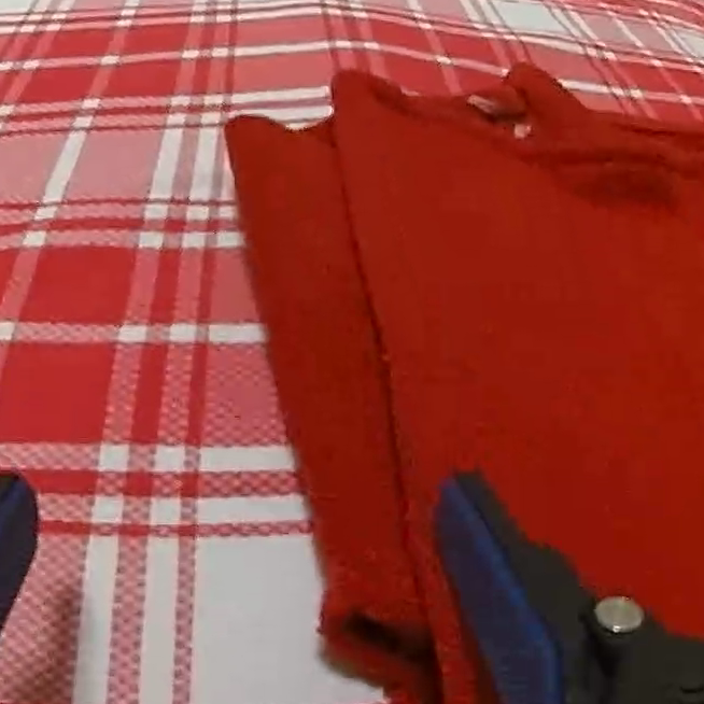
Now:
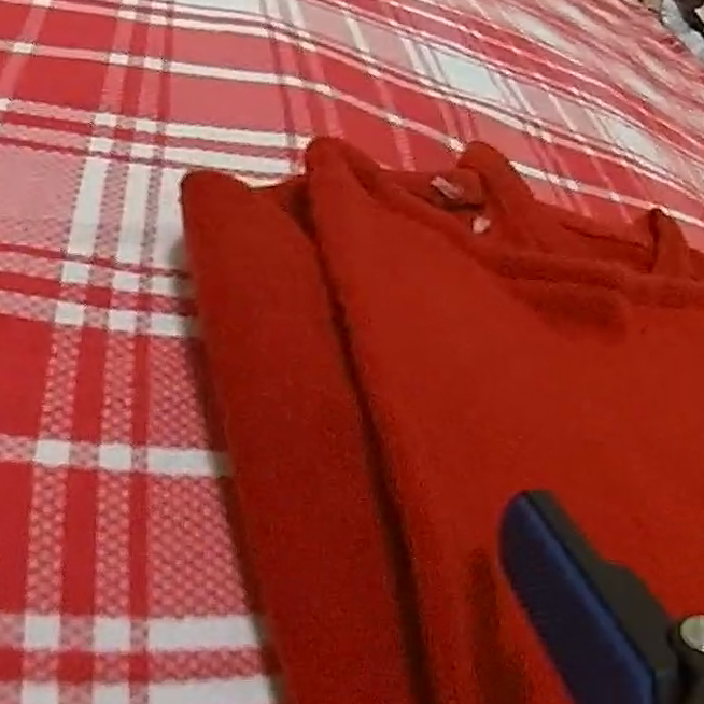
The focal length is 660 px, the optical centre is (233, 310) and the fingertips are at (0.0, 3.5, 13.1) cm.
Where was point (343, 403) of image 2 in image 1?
[365, 282]
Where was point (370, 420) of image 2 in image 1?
[390, 295]
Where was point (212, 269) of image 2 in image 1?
[251, 193]
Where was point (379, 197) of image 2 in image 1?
[407, 114]
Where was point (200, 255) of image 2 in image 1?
[241, 183]
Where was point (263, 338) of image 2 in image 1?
[295, 239]
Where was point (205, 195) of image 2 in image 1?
[242, 136]
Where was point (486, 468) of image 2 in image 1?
[508, 333]
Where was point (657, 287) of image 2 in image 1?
out of view
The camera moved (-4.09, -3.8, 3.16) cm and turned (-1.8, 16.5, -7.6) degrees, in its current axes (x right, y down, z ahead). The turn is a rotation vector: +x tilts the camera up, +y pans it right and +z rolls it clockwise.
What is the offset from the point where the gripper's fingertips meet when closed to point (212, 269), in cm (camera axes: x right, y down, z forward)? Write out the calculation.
Match in image 1: (251, 193)
Lens distortion: small
Without the rotation = (251, 193) rotated by (1.8, -16.5, 7.6) degrees = (75, 158)
Shift in x = 75 - 212 = -137 px
Pixels from centre = 75 - 233 = -158 px
Depth = (focal length · move right - pixels from centre · move ahead) / shift = (660 · (-4.09) - (-158) · 3.16) / (-137) = (-2699.4 - (-499.28)) / (-137) = -2200.12 / (-137) = 16.1 cm
Right of the camera = (x - centre x) · depth / focal length = (212 - 233) · 16.1 / 660 = -0.5 cm
Down from the camera = (y - centre y) · depth / focal length = (269 - 310) · 16.1 / 660 = -1.0 cm
Offset = (right, down, depth) - fingertips = (-0.5, -1.0, 16.1) - (0.0, 3.5, 13.1) = (-0.5, -4.5, 3.0) cm
Is that point where the fingertips would close? no
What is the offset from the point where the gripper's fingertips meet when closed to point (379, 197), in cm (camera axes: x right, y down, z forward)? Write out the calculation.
Match in image 1: (407, 114)
Lens distortion: significant, but it mostly cancels in the depth
Without the rotation = (407, 114) rotated by (1.8, -16.5, 7.6) degrees = (239, 111)
Shift in x = 239 - 379 = -140 px
Pixels from centre = 239 - 233 = 6 px
Depth = (focal length · move right - pixels from centre · move ahead) / shift = (660 · (-4.09) - 6 · 3.16) / (-140) = (-2699.4 - 18.96) / (-140) = -2718.36 / (-140) = 19.4 cm
Right of the camera = (x - centre x) · depth / focal length = (379 - 233) · 19.4 / 660 = 4.3 cm
Down from the camera = (y - centre y) · depth / focal length = (197 - 310) · 19.4 / 660 = -3.3 cm
Offset = (right, down, depth) - fingertips = (4.3, -3.3, 19.4) - (0.0, 3.5, 13.1) = (4.3, -6.8, 6.3) cm
Is that point where the fingertips would close? no
